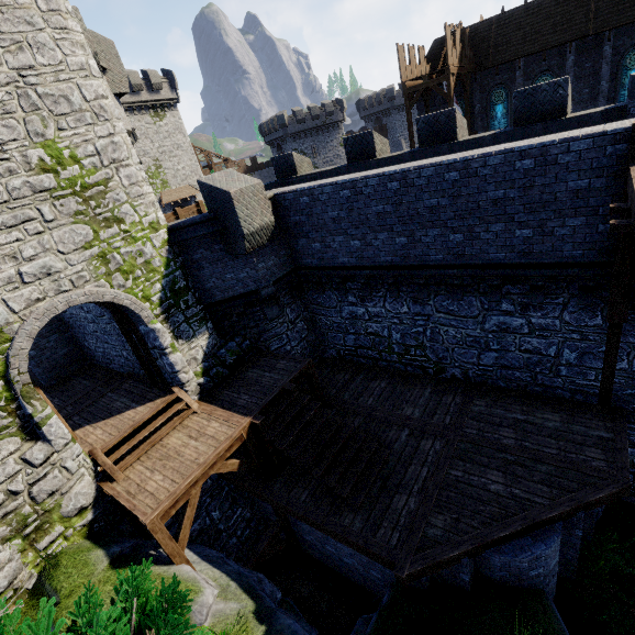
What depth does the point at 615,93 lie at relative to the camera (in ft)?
76.6

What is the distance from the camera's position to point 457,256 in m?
9.17

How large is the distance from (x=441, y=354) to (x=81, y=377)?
1428cm

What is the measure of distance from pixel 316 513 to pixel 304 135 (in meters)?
57.2

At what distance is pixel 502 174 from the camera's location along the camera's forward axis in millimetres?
7694

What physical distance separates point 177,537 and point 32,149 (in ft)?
30.0

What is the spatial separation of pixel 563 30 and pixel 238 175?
27213mm

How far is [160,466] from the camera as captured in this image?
8.82 meters

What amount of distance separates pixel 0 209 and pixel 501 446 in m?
12.7

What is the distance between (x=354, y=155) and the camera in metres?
13.9

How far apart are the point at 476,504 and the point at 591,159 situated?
25.2 feet

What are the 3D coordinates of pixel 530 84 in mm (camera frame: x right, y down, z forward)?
(15648, -17161, 25629)

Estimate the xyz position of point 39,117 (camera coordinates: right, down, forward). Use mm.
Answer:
(-5995, -4326, 7762)

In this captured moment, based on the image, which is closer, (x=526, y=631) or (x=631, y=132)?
(x=631, y=132)

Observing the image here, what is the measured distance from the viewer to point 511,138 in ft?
34.6

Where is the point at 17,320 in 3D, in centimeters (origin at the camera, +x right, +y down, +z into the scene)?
(-644, 6, 770)

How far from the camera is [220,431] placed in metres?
9.43

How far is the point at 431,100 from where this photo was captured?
1169 inches

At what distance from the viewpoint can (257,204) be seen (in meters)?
10.4

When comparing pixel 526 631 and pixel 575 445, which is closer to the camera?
pixel 526 631

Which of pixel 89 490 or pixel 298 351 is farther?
pixel 298 351

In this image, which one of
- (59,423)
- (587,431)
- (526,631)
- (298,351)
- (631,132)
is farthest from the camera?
(298,351)

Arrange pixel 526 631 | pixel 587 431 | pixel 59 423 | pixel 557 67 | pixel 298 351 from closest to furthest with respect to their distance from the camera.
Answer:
1. pixel 526 631
2. pixel 59 423
3. pixel 587 431
4. pixel 298 351
5. pixel 557 67
